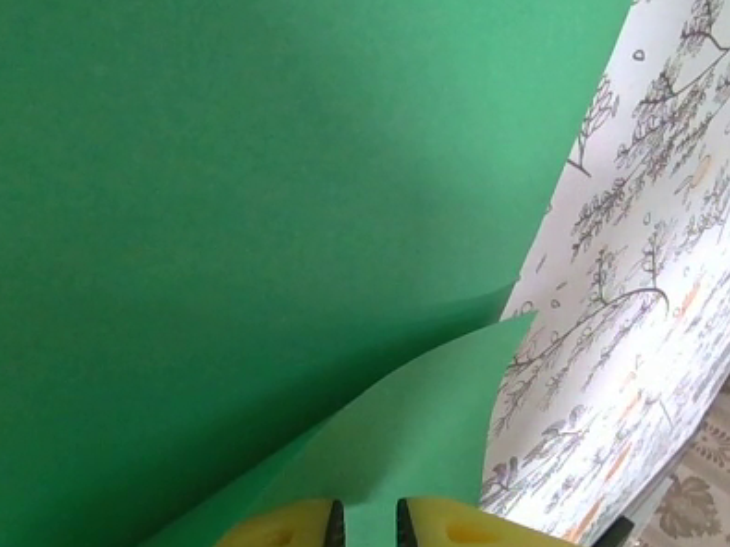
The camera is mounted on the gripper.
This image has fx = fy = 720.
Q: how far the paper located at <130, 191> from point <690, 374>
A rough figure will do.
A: 376 millimeters
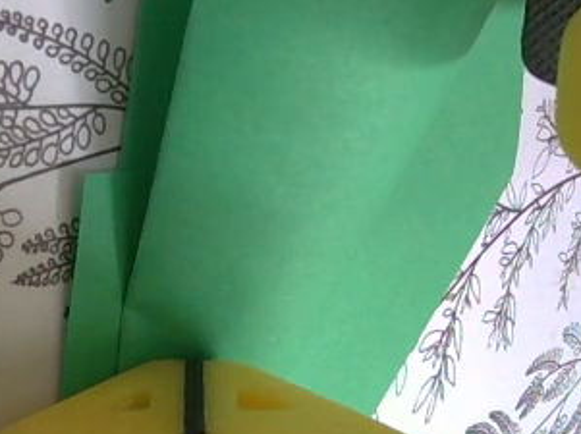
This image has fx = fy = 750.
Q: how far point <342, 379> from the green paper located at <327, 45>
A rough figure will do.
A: 59 millimeters
